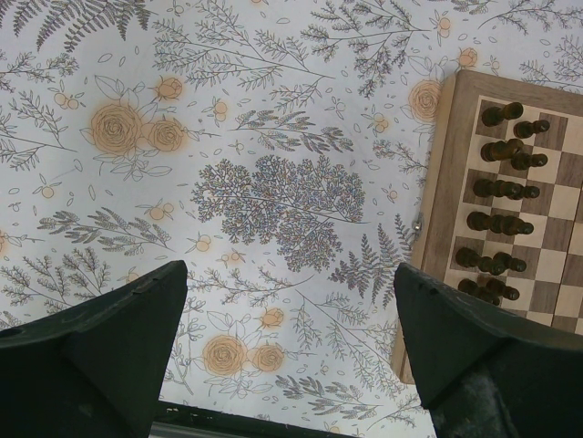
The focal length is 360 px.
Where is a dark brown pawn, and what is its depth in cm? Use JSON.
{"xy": [496, 151], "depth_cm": 29.6}
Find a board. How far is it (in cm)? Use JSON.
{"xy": [549, 286], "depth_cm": 33.9}
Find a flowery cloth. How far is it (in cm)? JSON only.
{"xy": [243, 139], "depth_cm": 31.1}
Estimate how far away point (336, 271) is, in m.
0.335
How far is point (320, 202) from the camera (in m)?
0.326
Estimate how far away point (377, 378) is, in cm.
35.1
